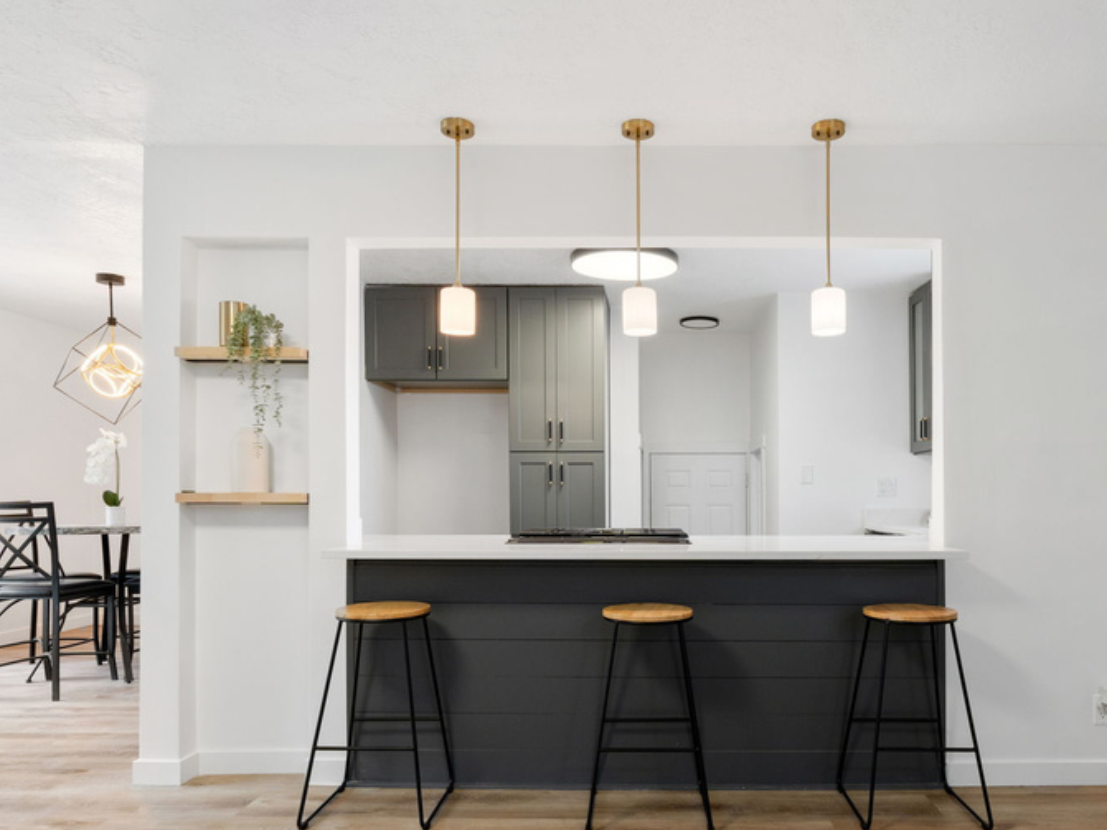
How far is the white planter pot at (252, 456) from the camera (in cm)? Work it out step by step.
Opposite edges: (253, 427), (252, 493)
Physical span ~ 25.6 cm
Apparent span = sqrt((253 - 252)**2 + (493 - 427)**2) = 66 px
Focal length ~ 830 px
Depth = focal length * physical span / apparent span = 830 * 25.6 / 66 = 321.9 cm
